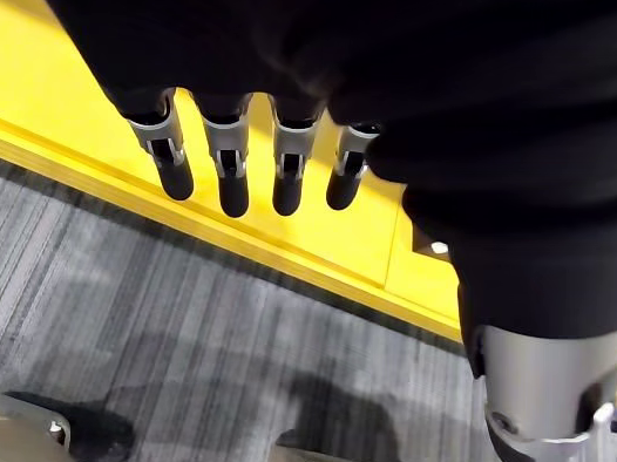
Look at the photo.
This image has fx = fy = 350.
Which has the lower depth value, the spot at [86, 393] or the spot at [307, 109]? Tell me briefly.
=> Pretty sure it's the spot at [307, 109].
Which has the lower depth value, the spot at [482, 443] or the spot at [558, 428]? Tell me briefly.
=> Pretty sure it's the spot at [558, 428].
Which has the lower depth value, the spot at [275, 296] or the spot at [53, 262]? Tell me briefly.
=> Pretty sure it's the spot at [53, 262].
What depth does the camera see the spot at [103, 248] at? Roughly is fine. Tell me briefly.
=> It's 0.54 m away.
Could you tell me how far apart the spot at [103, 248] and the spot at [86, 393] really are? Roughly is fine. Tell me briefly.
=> roughly 0.21 m
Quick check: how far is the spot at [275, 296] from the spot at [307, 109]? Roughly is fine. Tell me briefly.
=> About 0.53 m.
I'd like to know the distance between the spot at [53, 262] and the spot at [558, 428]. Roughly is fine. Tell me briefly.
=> Looks like 0.60 m.
